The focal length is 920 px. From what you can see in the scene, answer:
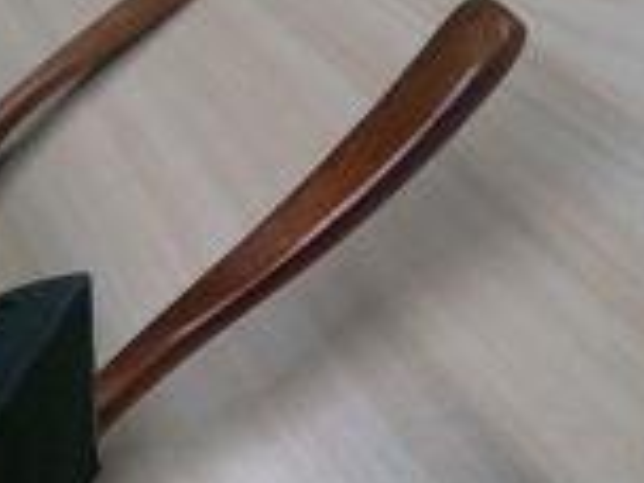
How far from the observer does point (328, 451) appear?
0.161 m

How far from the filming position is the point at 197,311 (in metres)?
0.167

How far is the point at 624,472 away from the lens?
0.139 meters

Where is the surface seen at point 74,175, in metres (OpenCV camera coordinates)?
(-0.062, -0.016, 0.227)

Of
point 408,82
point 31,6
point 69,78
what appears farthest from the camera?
point 31,6

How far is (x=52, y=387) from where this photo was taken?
85 mm

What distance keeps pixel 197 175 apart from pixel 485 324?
79 mm

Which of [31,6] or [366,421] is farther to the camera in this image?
[31,6]

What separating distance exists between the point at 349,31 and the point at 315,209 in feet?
0.207

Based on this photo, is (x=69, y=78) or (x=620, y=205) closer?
(x=620, y=205)

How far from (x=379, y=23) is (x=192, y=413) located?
0.094m

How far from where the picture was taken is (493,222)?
16.9cm

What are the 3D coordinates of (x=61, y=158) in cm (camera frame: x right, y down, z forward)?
(-6.6, -2.1, 23.2)

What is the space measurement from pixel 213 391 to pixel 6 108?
0.103 meters

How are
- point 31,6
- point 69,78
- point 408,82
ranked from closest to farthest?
point 408,82, point 69,78, point 31,6

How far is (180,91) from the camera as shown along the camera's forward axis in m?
0.225

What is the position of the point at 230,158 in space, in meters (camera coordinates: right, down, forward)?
(-0.021, -0.018, 0.206)

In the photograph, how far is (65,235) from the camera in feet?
0.714

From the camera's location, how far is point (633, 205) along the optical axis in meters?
0.159

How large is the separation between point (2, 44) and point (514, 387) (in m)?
0.190

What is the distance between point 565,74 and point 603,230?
0.035 metres

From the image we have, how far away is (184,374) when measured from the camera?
0.183 m
